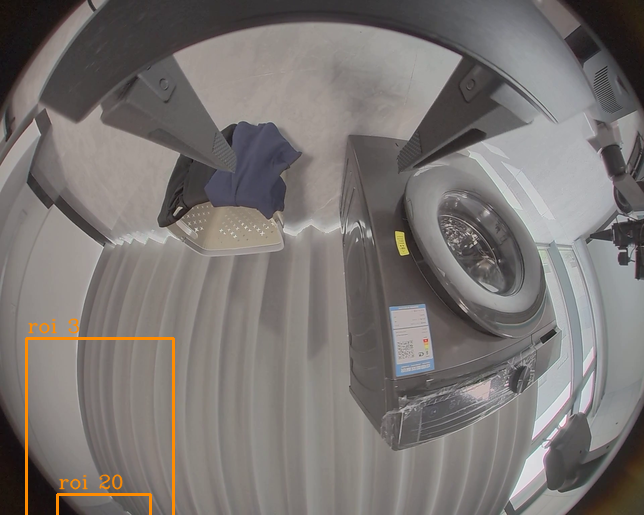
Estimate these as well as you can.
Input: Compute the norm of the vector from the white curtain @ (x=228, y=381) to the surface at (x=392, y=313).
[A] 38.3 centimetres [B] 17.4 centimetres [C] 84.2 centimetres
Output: [C]
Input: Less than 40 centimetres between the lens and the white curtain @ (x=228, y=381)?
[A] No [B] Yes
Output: [A]
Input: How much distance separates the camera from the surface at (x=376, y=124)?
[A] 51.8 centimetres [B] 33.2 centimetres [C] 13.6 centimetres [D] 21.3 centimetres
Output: [A]
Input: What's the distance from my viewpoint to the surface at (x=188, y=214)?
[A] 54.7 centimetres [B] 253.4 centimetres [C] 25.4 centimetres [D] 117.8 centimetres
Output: [A]
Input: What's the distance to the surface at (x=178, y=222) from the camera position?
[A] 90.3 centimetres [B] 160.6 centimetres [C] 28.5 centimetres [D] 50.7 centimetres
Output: [D]
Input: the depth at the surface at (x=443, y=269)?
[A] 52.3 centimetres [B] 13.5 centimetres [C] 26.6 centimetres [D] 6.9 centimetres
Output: [C]
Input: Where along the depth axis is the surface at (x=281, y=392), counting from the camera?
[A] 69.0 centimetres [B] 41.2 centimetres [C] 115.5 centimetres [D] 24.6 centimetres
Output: [A]
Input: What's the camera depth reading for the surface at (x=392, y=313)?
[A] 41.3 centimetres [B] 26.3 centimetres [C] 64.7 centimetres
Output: [B]
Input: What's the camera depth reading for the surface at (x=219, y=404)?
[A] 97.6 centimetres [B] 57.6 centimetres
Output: [B]
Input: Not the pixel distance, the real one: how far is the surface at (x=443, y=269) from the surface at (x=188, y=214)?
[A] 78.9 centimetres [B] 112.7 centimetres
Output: [A]
